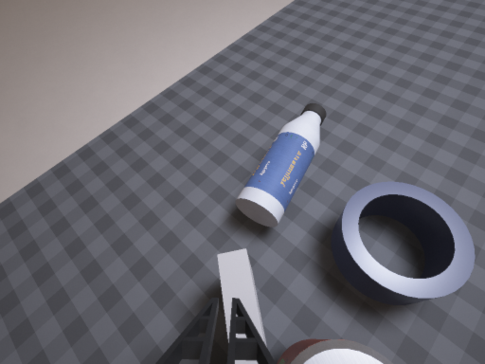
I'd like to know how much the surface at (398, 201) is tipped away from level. 90°.
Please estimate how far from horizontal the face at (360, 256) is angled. 1°.
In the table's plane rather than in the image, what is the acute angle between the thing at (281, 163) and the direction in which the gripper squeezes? 61°.
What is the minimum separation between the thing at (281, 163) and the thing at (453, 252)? 2 in.
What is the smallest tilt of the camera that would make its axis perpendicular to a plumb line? 58°.
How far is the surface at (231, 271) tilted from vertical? 90°.
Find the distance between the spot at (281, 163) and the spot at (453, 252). 6 in.
